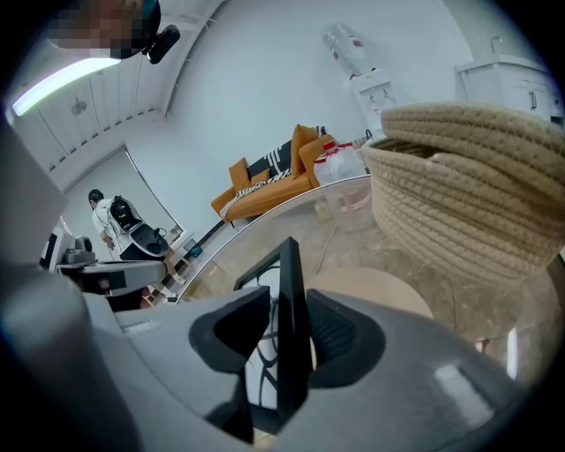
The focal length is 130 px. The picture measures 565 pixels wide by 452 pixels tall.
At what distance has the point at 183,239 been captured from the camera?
2228mm

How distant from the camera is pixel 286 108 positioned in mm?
1194

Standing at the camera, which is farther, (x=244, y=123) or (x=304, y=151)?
(x=244, y=123)

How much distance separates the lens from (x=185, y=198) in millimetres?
2302

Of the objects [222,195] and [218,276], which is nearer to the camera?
[218,276]

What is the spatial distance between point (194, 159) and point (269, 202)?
2427mm

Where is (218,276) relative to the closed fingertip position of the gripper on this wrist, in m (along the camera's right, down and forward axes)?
(-0.177, 0.103, 0.226)

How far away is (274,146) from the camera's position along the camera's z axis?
1.582m

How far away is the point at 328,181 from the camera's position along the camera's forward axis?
65.9 centimetres

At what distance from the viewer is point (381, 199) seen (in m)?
0.117

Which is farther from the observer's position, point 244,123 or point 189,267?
point 189,267

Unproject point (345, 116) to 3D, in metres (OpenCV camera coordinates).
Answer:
(0.579, -0.998, 1.015)

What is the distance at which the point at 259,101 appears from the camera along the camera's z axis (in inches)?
48.84

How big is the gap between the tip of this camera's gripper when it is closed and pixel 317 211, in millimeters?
280

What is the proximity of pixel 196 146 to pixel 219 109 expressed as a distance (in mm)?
1102

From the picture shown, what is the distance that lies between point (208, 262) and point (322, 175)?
63.3 centimetres

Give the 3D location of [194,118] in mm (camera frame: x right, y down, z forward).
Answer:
(-1596, -1805, 1748)

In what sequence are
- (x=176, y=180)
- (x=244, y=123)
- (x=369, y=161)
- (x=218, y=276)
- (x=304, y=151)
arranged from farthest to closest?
(x=176, y=180) > (x=244, y=123) > (x=304, y=151) > (x=218, y=276) > (x=369, y=161)

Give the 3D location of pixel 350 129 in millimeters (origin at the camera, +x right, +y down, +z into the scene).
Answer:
(636, -893, 1079)

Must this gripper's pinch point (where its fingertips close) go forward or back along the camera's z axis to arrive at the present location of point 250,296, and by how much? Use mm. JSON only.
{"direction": "back", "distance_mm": 21}

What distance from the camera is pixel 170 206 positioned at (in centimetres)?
210.6

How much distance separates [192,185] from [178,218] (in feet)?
2.369

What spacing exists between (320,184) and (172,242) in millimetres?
2882

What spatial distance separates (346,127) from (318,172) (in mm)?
875

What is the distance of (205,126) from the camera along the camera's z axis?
178.5 cm

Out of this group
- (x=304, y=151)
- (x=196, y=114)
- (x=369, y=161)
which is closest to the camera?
(x=369, y=161)

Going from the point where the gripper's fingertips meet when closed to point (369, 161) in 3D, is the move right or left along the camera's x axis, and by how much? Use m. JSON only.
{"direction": "right", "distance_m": 0.090}
